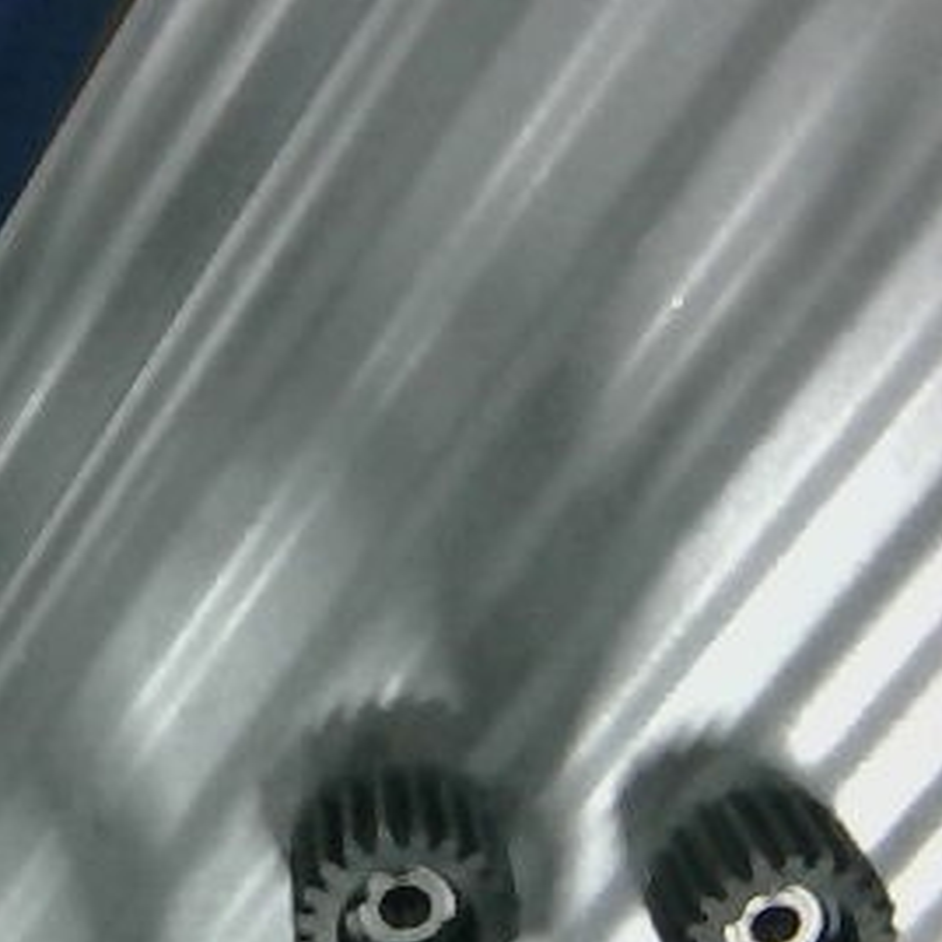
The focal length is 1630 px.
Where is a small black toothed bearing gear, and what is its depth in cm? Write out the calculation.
Location: (400, 877)
Endpoints: (296, 898), (512, 881)
Size in pixels = √((512 - 296)² + (898 - 881)²) = 217 px
True size ≈ 2.0 cm
Depth = focal length · true size / size in pixels = 1630 · 2.0 / 217 = 15.0 cm
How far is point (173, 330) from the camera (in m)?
0.145
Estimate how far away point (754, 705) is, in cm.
15.7
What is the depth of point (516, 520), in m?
0.151
